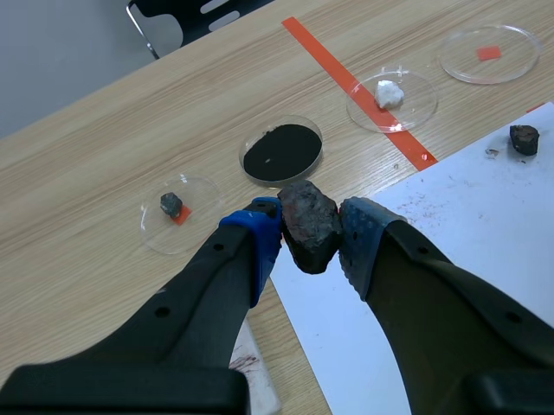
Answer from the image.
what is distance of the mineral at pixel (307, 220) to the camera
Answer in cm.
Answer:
11.4 centimeters.
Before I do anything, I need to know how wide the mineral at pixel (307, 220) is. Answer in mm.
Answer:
21 millimeters.
